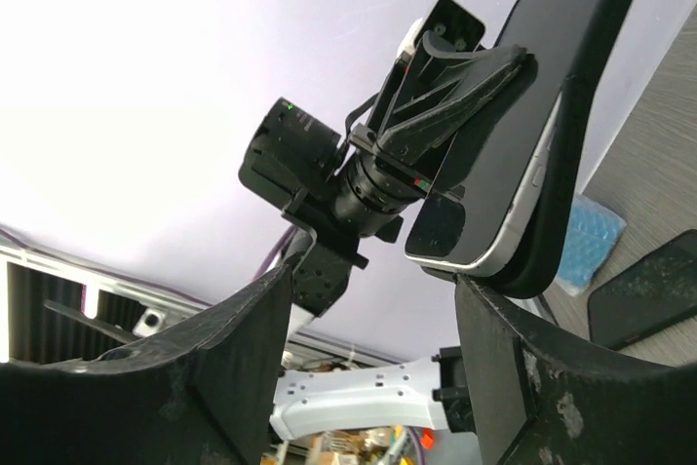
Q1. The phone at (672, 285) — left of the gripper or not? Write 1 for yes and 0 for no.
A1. 0

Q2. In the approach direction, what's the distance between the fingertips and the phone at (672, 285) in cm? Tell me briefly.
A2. 12.2cm or so.

